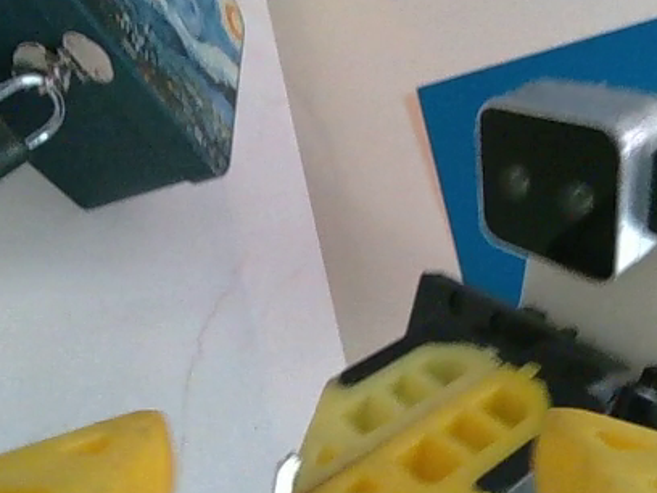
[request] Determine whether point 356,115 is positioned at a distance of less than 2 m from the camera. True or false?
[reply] True.
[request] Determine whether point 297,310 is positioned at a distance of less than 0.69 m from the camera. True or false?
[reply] True.
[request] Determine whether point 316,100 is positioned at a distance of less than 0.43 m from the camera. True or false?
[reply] False.
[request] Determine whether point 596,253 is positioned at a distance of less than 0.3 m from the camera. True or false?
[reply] True.
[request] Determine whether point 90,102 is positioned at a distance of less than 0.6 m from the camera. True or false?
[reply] True.
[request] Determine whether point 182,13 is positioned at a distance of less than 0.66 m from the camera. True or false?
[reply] True.
